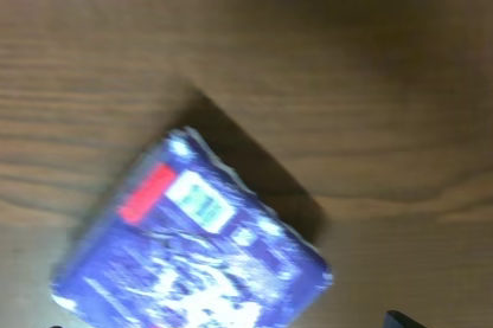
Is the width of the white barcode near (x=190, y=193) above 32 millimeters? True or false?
False.
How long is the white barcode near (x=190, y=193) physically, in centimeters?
The true length of the white barcode near (x=190, y=193), not its pixel size, is 3.5 centimeters.
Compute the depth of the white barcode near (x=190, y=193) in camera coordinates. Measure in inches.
From the lens, the white barcode near (x=190, y=193) is about 8.4 inches away.
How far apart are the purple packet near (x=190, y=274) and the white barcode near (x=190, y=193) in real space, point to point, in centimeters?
distance from the purple packet near (x=190, y=274) to the white barcode near (x=190, y=193) is roughly 4.5 centimeters
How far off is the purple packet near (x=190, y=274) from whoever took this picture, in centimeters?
The purple packet near (x=190, y=274) is at a depth of 21.6 centimeters.
